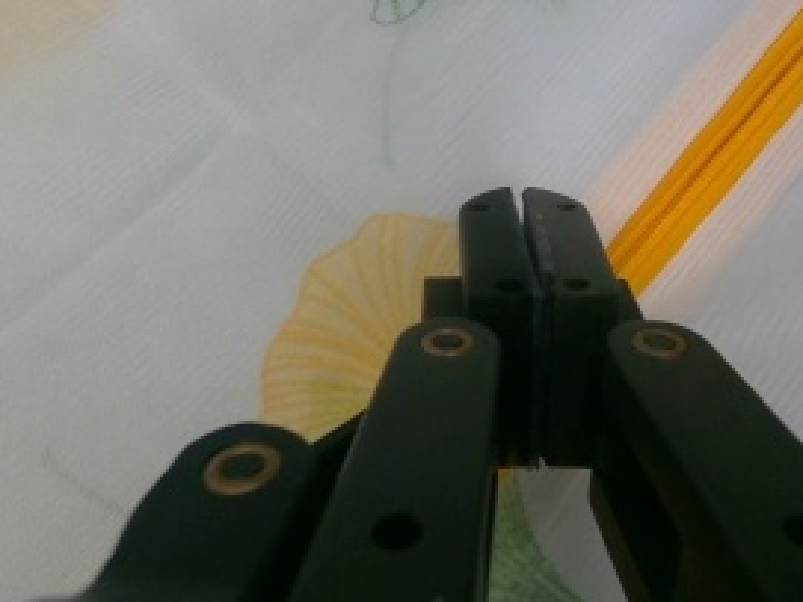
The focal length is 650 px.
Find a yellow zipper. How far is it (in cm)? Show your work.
Pixel: (677, 217)
Opposite edges: (759, 62), (802, 99)
Size in the image = sqrt((802 - 759)^2 + (99 - 62)^2) = 57 px
True size ≈ 1.1 cm
Depth = focal length * true size / size in the image = 650 * 1.1 / 57 = 12.5 cm
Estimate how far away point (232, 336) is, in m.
0.109
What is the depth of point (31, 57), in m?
0.125
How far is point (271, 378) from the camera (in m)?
0.108
